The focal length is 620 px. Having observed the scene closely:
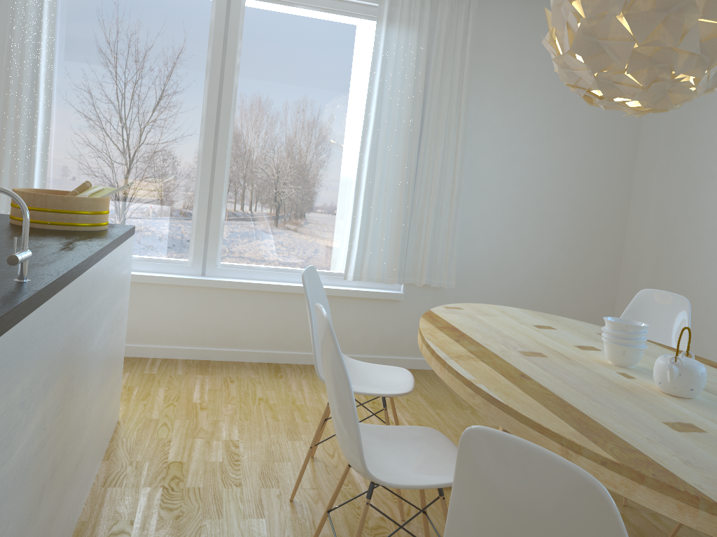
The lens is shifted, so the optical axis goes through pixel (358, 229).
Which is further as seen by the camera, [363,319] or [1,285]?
[363,319]

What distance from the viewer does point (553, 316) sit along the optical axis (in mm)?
3024

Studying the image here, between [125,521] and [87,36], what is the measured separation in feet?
9.54

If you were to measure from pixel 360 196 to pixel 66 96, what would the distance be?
1.95 metres

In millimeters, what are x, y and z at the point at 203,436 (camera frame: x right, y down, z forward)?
(-731, 978, 2921)

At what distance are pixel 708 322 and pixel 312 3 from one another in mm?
3231

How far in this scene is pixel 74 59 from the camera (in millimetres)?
3832

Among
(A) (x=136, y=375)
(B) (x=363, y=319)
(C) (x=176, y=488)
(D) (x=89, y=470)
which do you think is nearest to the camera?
(D) (x=89, y=470)

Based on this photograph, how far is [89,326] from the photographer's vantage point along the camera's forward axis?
2.02m

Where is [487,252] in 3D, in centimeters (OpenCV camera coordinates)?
(93, 16, 446)

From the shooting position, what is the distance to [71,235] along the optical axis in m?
2.32

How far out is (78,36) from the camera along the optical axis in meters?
3.82

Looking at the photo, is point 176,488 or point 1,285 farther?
point 176,488

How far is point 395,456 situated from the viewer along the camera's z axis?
1.90m

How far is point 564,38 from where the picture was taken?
77.7 inches

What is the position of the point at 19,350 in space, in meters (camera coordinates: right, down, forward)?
(-0.69, 0.25, 1.27)

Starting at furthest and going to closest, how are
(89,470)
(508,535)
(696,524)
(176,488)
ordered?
(176,488) > (89,470) > (696,524) > (508,535)

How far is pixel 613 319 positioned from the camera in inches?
89.3

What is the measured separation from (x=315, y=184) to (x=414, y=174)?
0.67m

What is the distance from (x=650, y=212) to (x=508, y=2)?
5.91ft

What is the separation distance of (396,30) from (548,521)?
3.61 meters

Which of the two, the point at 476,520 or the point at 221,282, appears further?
the point at 221,282

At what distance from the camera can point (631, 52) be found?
5.94 feet
